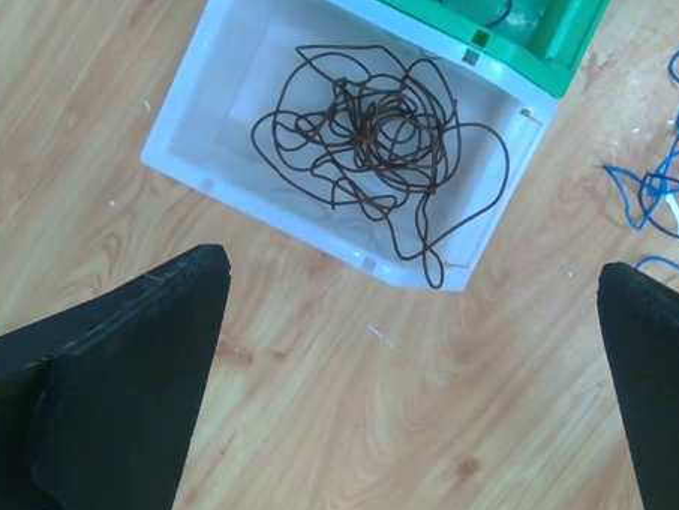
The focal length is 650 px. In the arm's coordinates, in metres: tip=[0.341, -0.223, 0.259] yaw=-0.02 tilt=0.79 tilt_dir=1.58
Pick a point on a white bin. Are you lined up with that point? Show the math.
White bin: at (281, 6)
Going straight down, the gripper lands at: (427, 183)
Gap right in the picture ≈ -0.084 m
Gap up in the picture ≈ 0.098 m
Picture right, in the arm's axes = (cos(yaw), sin(yaw)) = (cos(-0.02), sin(-0.02)) = (1.000, -0.020)
Picture up, in the arm's axes = (-sin(yaw), cos(yaw)) = (0.020, 1.000)
Move = gap right × picture right + gap up × picture up = -0.084 × (1.000, -0.020) + 0.098 × (0.020, 1.000) = (-0.082, 0.100) m
Target = tip + move = (0.341, -0.223) + (-0.082, 0.100) = (0.259, -0.123) m
Distance to move = √((-0.082)² + 0.100²) = 0.129 m
Lined up (within 0.02 m)? 0.129 ≥ 0.02, so no
